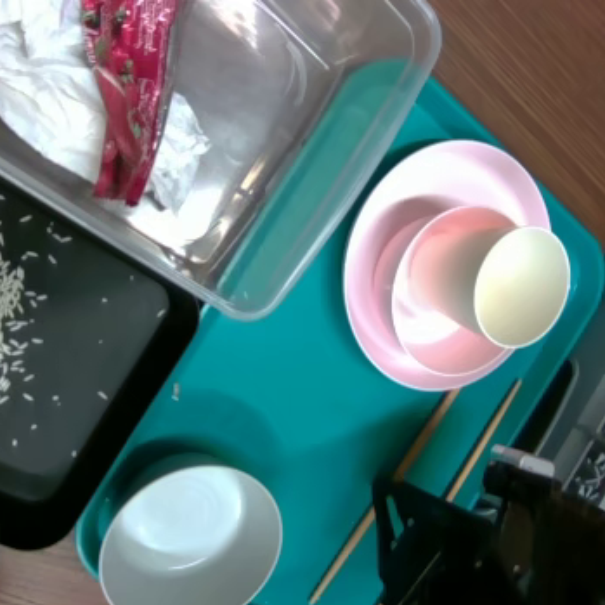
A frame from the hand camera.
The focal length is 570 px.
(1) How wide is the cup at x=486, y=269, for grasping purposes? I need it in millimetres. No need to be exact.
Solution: 68
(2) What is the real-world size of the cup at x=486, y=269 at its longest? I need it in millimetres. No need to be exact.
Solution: 104
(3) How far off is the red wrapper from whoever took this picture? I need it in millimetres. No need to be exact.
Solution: 281
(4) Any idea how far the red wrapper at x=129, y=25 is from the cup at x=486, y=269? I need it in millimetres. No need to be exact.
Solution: 241
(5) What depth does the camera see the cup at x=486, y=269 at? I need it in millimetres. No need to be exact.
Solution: 340
